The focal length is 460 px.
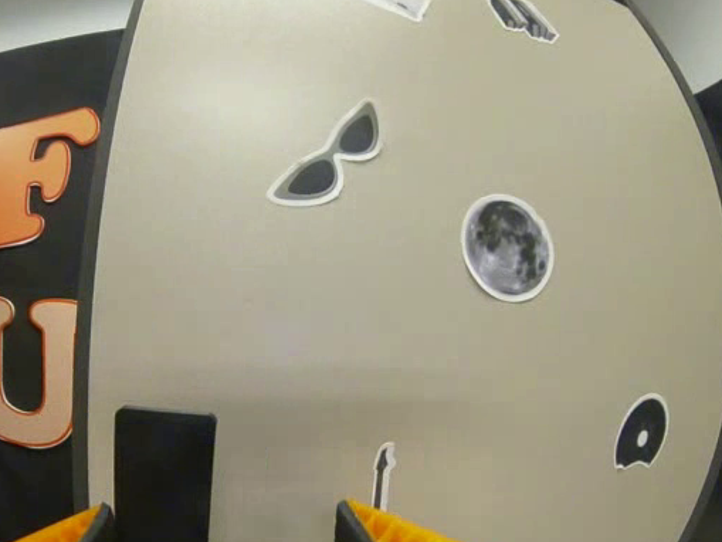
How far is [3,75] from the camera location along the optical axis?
698 mm

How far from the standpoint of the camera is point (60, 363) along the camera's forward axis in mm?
566

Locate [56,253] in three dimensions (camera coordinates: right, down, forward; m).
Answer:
(-0.464, -0.043, 0.608)

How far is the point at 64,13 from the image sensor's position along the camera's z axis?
80.3 centimetres

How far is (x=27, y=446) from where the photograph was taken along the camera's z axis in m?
0.527

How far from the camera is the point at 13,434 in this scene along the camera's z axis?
0.527 m

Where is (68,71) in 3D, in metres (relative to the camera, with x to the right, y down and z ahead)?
(-0.533, -0.480, 0.709)

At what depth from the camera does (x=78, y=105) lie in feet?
2.247

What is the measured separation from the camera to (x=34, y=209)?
0.624 metres

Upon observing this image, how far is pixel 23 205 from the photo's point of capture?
624 mm

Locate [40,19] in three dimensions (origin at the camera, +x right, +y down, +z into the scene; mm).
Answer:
(-712, -766, 790)

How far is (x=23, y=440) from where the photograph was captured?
528 millimetres

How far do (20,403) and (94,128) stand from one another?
549 millimetres
